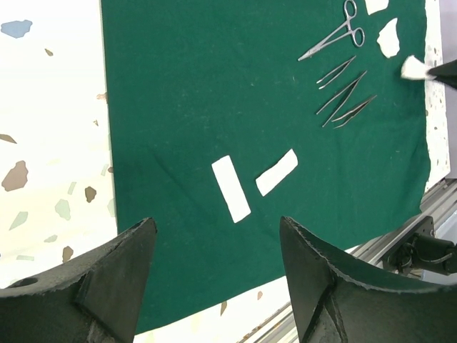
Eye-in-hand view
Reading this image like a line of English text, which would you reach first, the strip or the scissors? the strip
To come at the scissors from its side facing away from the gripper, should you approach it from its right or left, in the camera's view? right
